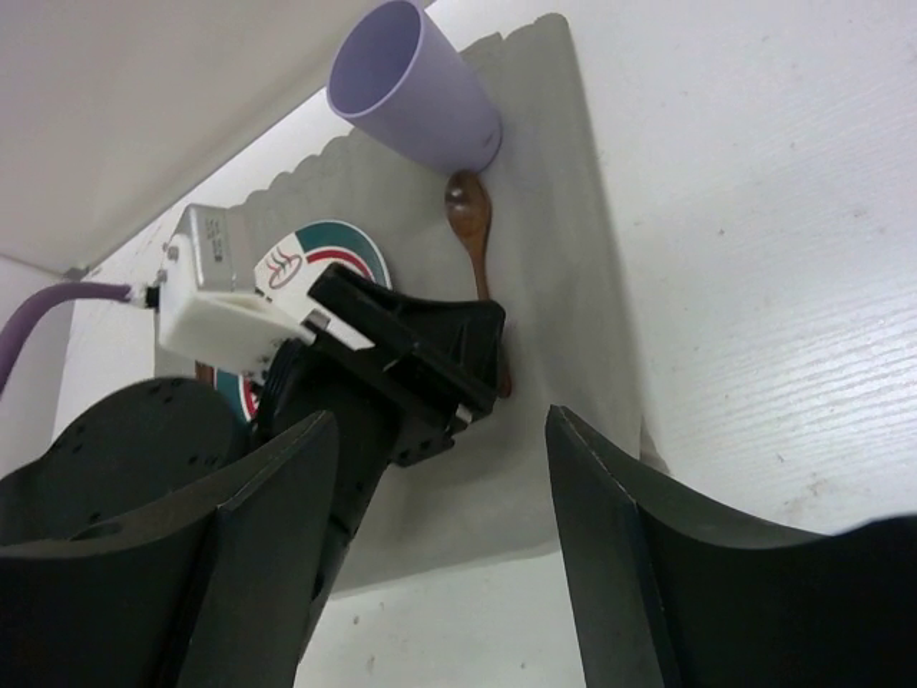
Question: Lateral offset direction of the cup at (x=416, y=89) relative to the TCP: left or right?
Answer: left

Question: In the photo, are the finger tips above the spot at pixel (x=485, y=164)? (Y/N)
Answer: N

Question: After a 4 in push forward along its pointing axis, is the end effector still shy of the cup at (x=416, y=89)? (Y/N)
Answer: Y

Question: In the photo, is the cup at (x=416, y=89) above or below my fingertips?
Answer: above

